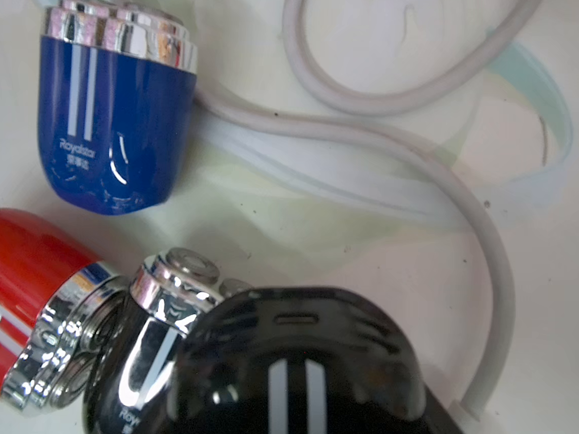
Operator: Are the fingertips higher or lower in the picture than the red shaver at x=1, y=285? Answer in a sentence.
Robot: In the picture, the fingertips appear lower than the red shaver at x=1, y=285.
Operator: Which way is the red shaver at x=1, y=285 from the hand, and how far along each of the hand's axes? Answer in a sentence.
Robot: In the tool frame, the red shaver at x=1, y=285 is offset from the fingertips by 106 mm left, 8 mm up and 32 mm forward.
